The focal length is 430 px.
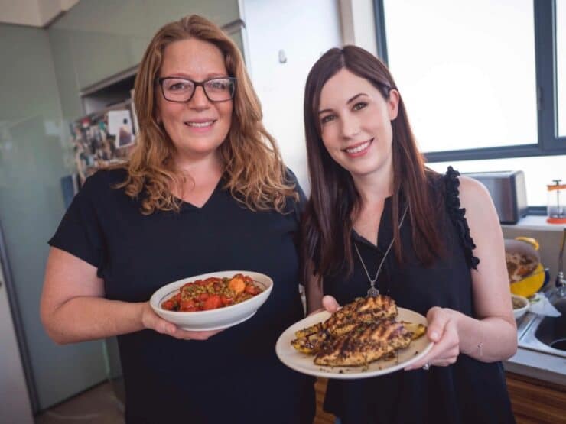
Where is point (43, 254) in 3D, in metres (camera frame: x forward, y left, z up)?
(2.91, 1.63, -0.29)

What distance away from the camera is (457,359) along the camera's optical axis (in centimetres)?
103

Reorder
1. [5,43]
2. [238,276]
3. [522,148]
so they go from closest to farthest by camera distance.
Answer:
[238,276] < [522,148] < [5,43]

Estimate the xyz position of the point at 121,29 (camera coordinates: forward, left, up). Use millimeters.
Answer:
(2229, 840, 954)

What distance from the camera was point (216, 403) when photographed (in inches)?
42.8

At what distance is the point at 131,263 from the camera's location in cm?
108

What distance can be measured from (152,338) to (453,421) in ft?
2.49

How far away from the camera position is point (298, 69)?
2086 mm

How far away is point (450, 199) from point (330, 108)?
1.24ft

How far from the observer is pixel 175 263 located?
1.08 metres

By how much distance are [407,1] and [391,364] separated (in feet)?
7.54

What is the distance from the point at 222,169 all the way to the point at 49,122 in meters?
2.28

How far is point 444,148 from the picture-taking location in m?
2.48

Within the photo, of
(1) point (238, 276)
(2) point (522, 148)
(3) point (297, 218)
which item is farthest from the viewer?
(2) point (522, 148)

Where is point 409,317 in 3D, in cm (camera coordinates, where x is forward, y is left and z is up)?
(89, -26, -22)

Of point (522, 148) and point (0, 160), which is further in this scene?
point (0, 160)

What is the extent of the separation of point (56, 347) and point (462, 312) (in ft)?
9.30

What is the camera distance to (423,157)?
119 centimetres

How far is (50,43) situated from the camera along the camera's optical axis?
290cm

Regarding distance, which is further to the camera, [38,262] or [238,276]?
[38,262]

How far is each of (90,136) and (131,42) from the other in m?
0.66

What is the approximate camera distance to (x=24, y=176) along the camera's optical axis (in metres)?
2.85

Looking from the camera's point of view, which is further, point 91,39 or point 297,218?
point 91,39
